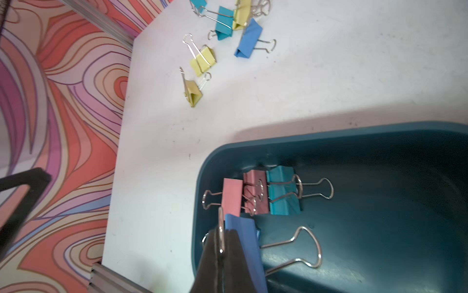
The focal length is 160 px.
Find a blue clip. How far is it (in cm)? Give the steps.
Position in the image: (280, 174)
Edges: (268, 192), (296, 189)
Size in the image = √((296 - 268)² + (192 - 189)²) = 28 px
True size ≈ 3.4 cm
Depth = focal length × true size / size in the image = 160 × 3.4 / 28 = 19.4 cm
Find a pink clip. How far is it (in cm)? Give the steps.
Position in the image: (256, 188)
Edges: (243, 193), (267, 190)
Size in the image = √((267 - 243)² + (193 - 190)²) = 24 px
True size ≈ 3.2 cm
Depth = focal length × true size / size in the image = 160 × 3.2 / 24 = 21.3 cm
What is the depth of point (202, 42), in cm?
38.0
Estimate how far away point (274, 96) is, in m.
0.248
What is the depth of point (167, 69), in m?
0.448
